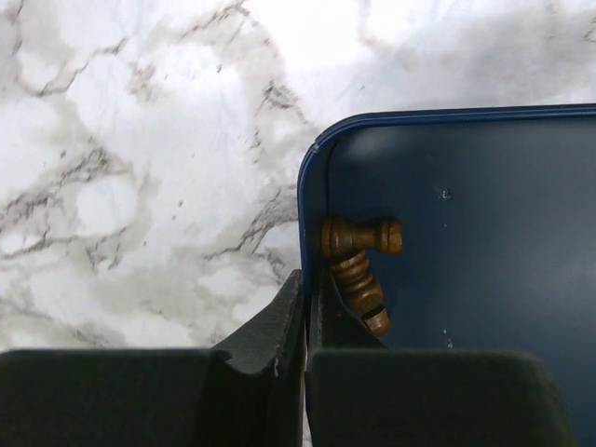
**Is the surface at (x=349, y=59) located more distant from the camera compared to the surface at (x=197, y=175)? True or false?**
false

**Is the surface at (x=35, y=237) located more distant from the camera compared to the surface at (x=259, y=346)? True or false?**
true

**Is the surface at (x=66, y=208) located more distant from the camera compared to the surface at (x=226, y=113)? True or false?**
true

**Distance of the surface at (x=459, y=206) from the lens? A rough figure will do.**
154 mm

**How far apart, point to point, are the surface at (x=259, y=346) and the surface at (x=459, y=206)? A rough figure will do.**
108 mm

